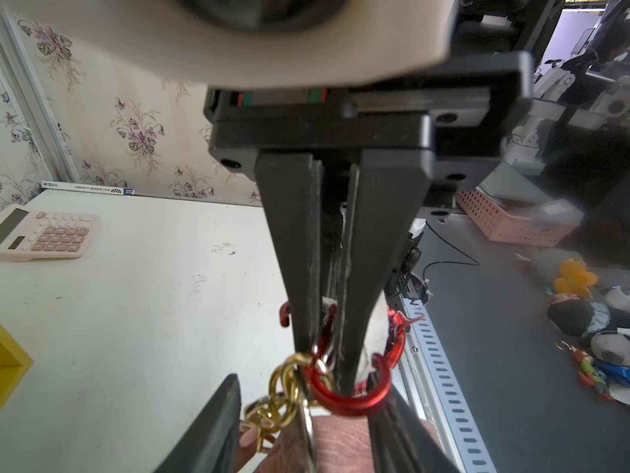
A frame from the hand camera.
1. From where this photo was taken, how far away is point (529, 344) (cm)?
49.0 cm
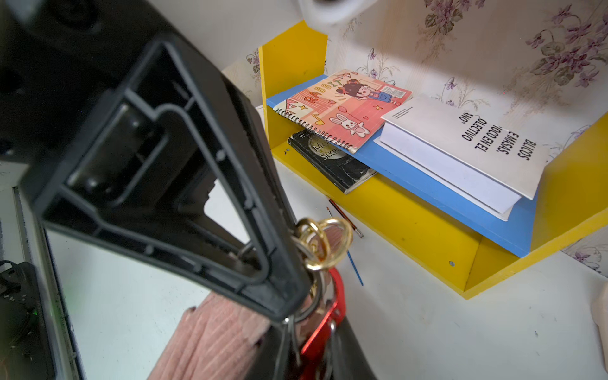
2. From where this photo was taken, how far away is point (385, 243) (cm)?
41.7 cm
